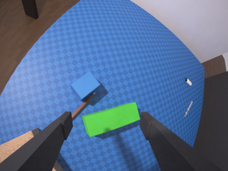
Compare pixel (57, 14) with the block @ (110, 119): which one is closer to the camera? the block @ (110, 119)
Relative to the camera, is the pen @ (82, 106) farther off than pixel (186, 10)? nope
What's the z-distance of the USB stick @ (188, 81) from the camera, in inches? approximately 15.9 inches
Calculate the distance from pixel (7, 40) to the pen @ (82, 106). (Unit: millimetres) approximately 1541 millimetres
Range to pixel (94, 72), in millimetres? approximately 282 millimetres
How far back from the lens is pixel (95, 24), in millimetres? approximately 313 millimetres
